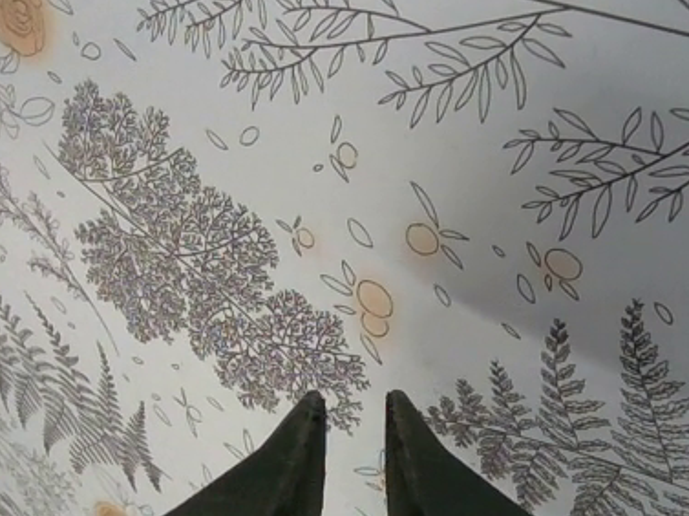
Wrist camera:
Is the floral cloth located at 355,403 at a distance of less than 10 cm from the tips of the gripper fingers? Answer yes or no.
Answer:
Yes.
